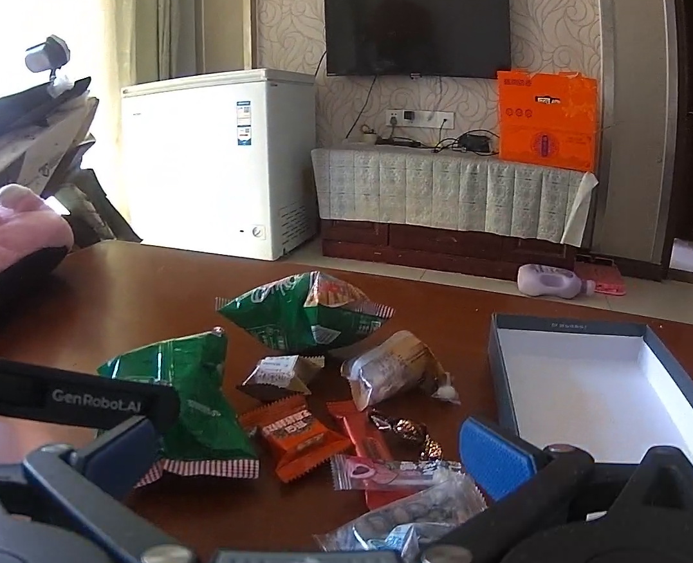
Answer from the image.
1. Could you figure out which of the spot at column 304, row 210 and the spot at column 546, row 404 is farther away?
the spot at column 304, row 210
2. Could you figure out which of the spot at column 329, row 109 and the spot at column 629, row 220 is farther away?
the spot at column 329, row 109
3. Could you figure out which of the spot at column 125, row 319 and the spot at column 166, row 121 is farther away?
the spot at column 166, row 121
4. For this image, determine the depth of the spot at column 412, row 139. No need to be exact.
2.4 metres
5. What is the Euclidean distance between the spot at column 629, row 220 and the spot at column 546, row 404? No need to be exact.
2.1 metres
